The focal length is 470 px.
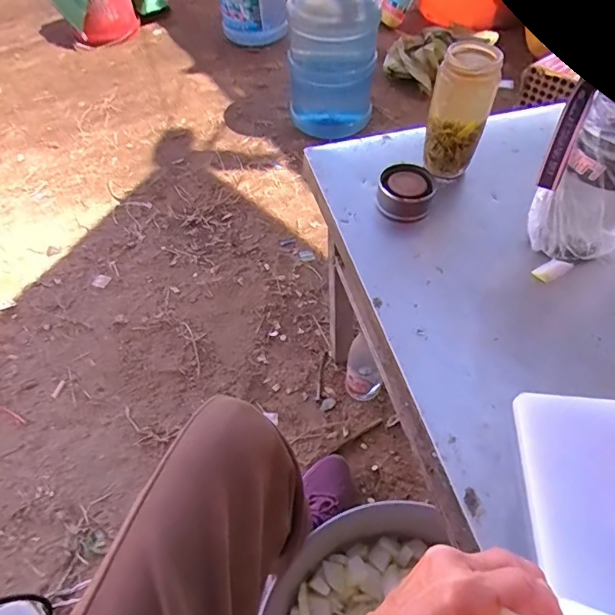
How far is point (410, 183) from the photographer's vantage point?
0.570 meters

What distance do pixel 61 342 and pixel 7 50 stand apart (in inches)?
66.86

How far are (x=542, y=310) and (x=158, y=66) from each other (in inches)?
82.63

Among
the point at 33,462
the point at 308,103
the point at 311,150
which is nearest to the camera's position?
the point at 311,150

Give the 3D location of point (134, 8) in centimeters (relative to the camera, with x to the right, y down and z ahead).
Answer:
(-78.6, -136.4, 215.5)

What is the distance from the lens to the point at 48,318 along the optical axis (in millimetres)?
1117

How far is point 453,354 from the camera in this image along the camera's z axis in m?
0.468

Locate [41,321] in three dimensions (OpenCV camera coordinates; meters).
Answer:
(-0.626, 0.034, 1.114)

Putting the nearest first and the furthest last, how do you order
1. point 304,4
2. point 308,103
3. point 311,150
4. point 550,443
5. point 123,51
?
1. point 550,443
2. point 311,150
3. point 304,4
4. point 308,103
5. point 123,51

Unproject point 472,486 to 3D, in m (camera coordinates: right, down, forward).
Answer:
(0.138, 0.149, 0.394)

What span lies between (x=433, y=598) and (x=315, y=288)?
0.929 meters

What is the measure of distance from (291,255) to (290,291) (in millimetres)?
125

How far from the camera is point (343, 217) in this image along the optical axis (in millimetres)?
583

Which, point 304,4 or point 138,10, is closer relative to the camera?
point 304,4

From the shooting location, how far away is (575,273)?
0.529 meters

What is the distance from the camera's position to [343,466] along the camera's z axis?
850mm

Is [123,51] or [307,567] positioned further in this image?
[123,51]

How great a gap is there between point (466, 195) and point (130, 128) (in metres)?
1.365

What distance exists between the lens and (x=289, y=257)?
124.0cm

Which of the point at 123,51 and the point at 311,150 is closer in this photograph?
the point at 311,150

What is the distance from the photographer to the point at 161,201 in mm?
1419

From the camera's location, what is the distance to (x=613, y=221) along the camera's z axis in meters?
0.499

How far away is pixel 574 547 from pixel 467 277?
0.276 meters
